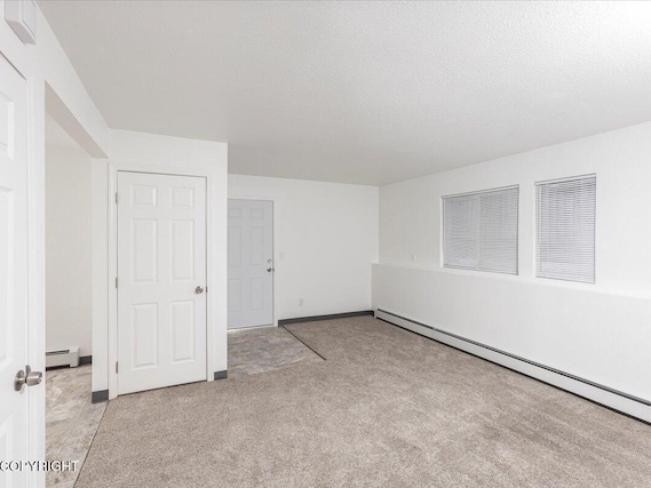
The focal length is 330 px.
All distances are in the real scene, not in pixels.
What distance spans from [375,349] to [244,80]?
11.5 feet

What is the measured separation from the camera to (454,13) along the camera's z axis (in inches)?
57.3

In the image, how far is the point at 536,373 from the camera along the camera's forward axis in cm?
347

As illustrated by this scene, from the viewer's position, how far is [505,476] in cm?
206

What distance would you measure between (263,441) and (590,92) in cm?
325

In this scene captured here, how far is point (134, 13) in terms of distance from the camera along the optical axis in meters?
1.44

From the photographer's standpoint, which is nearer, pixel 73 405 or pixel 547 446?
pixel 547 446

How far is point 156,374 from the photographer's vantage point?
3.14m

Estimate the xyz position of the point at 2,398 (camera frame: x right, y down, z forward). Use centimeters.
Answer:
(-109, 52, 111)

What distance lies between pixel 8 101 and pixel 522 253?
4317 mm

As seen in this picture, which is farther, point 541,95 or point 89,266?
point 89,266

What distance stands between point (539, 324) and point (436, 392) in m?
1.37

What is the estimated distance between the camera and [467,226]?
15.0ft

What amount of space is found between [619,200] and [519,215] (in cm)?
93

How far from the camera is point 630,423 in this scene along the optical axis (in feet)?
8.79

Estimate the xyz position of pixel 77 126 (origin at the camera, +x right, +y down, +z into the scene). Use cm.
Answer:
(-158, -75, 209)

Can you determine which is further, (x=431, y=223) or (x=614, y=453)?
(x=431, y=223)

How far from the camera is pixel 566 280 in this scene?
3434 millimetres

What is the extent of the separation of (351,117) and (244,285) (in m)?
3.39

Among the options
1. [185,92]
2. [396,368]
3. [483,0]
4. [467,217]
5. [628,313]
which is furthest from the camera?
[467,217]

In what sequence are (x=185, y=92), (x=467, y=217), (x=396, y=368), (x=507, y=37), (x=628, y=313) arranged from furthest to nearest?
1. (x=467, y=217)
2. (x=396, y=368)
3. (x=628, y=313)
4. (x=185, y=92)
5. (x=507, y=37)

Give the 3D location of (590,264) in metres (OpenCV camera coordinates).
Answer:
(2.53, 0.20, 3.24)

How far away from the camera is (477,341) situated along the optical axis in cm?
420
